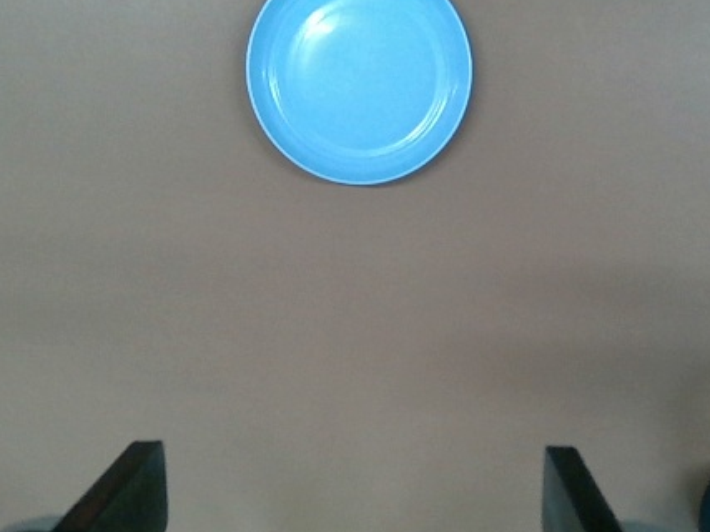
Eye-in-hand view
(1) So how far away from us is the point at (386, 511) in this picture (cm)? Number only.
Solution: 69.3
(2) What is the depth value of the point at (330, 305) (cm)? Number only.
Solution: 63.8
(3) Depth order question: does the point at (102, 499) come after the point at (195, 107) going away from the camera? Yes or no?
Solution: no
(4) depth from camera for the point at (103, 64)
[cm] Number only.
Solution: 59.4
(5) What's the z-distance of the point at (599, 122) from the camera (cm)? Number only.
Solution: 57.6
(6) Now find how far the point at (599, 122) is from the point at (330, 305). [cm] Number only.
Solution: 31.0
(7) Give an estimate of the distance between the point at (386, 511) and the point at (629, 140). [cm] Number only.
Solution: 45.1
